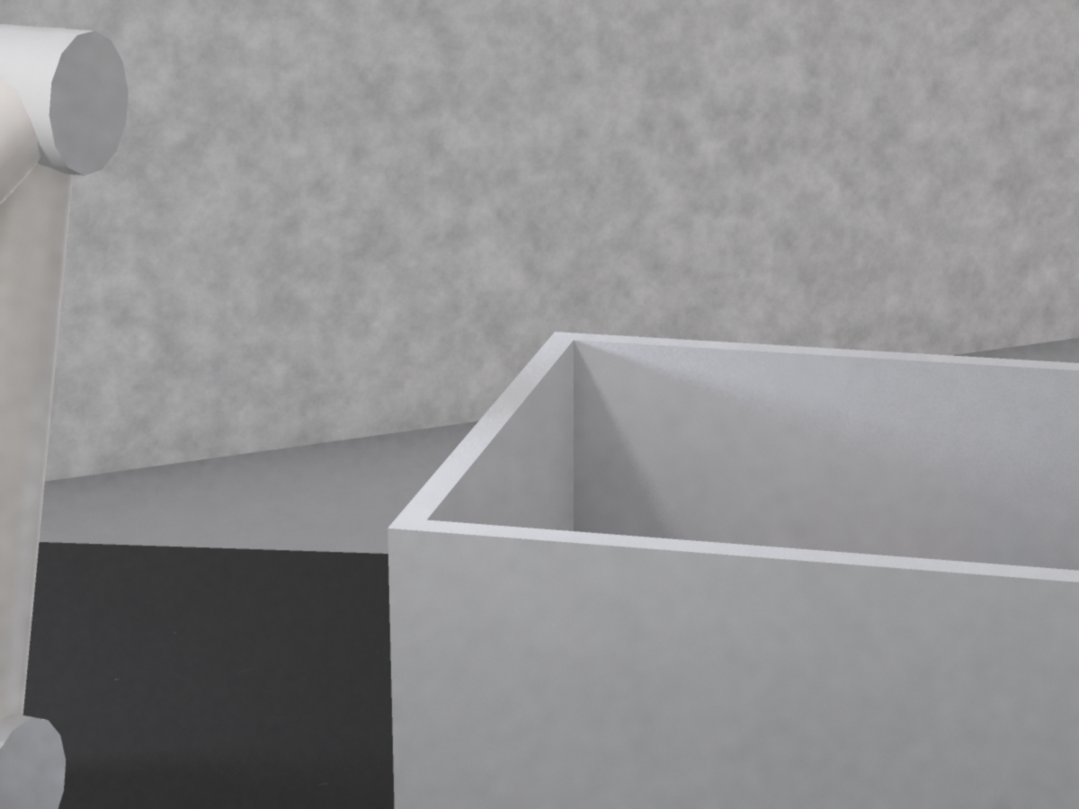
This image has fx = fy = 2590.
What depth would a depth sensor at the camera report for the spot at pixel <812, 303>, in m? Close to 5.20 meters.
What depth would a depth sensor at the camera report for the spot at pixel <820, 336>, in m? Close to 5.22 meters.
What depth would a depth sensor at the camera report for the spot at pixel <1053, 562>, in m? Close to 1.29 meters.
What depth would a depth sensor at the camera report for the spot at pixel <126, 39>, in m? Close to 4.47 meters.
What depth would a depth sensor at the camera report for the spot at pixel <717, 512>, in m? Close to 1.32 meters.
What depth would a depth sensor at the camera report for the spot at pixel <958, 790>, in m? Close to 1.03 meters.
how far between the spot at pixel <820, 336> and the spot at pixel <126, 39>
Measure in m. Roughly 1.56 meters in a straight line.
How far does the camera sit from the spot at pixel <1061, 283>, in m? Roughly 5.43 meters from the viewpoint.
